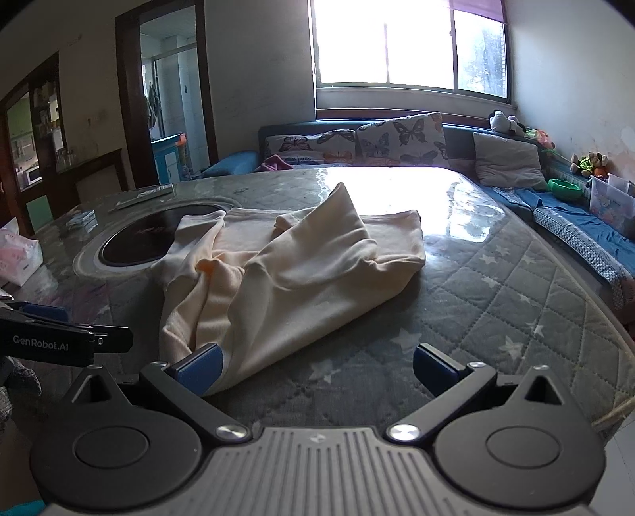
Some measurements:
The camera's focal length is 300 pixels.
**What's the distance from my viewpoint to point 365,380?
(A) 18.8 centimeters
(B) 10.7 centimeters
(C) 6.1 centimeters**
A

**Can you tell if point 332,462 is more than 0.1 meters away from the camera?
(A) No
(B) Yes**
A

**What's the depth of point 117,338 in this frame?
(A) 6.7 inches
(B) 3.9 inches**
A

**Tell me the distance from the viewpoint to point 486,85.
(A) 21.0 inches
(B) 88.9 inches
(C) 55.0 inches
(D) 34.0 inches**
B

